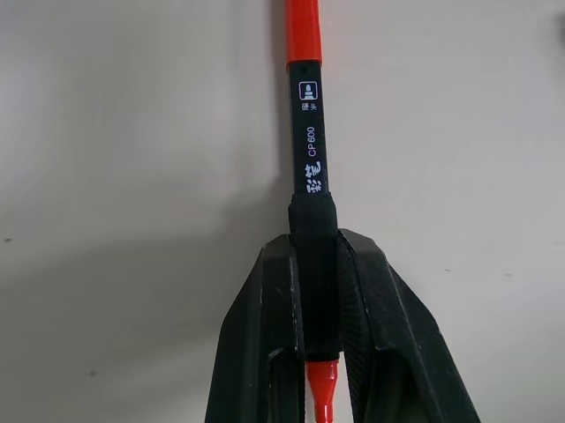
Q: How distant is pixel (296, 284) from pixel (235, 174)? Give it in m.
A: 0.044 m
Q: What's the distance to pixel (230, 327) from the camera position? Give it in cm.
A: 6.6 cm
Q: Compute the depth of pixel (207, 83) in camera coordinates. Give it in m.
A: 0.103 m
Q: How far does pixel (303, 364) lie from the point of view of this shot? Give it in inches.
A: 2.4 in
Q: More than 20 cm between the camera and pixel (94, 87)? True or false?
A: False
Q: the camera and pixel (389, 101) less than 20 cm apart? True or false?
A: True
